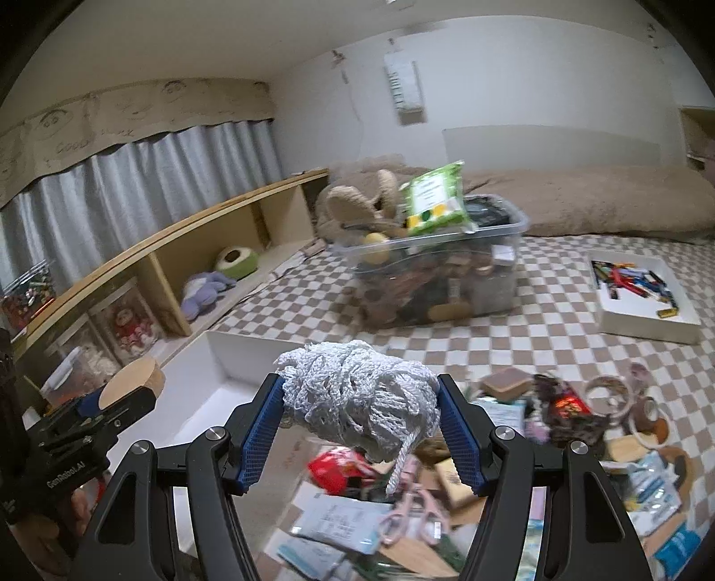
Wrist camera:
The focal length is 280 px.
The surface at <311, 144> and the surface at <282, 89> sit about 397 millimeters from each other.
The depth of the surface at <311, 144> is 1252 millimeters.
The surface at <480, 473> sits 60 millimeters from the camera.
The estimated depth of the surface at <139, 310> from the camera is 579 millimeters.
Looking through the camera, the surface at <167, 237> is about 558 millimeters away.
